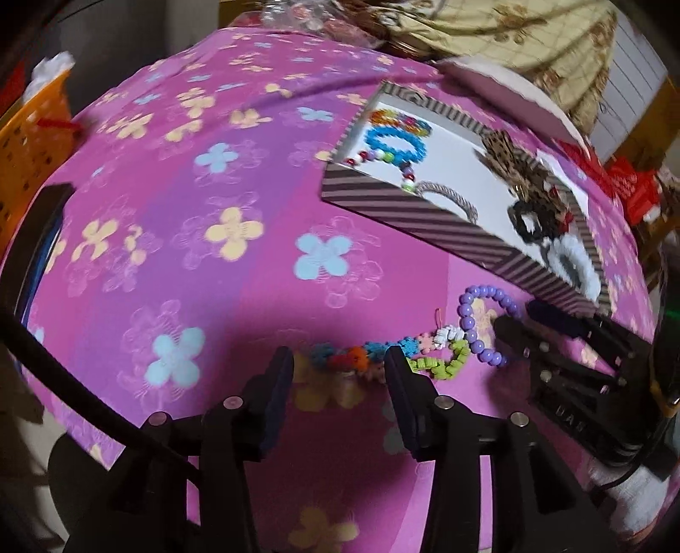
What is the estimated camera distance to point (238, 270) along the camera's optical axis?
152mm

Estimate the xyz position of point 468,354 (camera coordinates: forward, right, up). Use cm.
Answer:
(15.3, 8.4, -4.5)

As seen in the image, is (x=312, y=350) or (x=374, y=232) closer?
(x=312, y=350)

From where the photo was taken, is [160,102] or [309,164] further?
[160,102]

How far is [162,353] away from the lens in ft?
0.39

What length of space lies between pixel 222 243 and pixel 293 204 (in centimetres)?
5.8

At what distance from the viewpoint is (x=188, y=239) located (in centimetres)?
15.4

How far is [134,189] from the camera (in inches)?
6.33

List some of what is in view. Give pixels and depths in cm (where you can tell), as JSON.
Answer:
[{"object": "multicoloured flower-bead bracelet", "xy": [361, 355]}, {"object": "pink flowered cloth", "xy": [238, 179], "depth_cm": 18.4}]

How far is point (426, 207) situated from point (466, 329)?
0.281 feet

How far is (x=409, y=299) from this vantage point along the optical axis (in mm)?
167

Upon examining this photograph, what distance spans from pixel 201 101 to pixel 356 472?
1.196 ft

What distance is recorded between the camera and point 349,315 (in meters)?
0.15

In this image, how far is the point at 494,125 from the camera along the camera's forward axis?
0.38 metres

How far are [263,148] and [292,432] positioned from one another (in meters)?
0.22

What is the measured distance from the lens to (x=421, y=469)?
0.392 feet

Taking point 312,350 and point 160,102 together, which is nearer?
point 312,350

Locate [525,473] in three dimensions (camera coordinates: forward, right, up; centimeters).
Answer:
(4.2, 4.9, -4.9)
